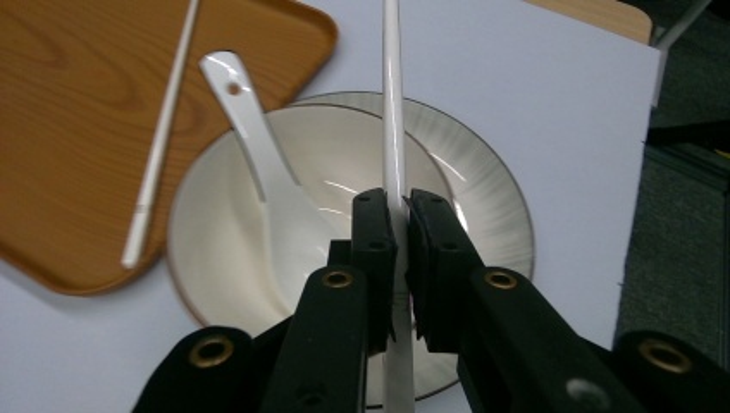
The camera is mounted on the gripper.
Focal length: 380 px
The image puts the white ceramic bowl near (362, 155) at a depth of 19 centimeters.
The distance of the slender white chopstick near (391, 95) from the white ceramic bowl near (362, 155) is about 8 centimeters.
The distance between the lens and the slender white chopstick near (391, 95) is 11 centimeters.
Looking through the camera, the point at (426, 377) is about 16 centimeters away.
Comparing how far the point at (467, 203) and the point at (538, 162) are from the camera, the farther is the point at (538, 162).
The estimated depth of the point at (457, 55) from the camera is 31 centimeters.
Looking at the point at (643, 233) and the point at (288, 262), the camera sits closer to the point at (288, 262).
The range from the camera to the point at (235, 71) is 16 centimeters.
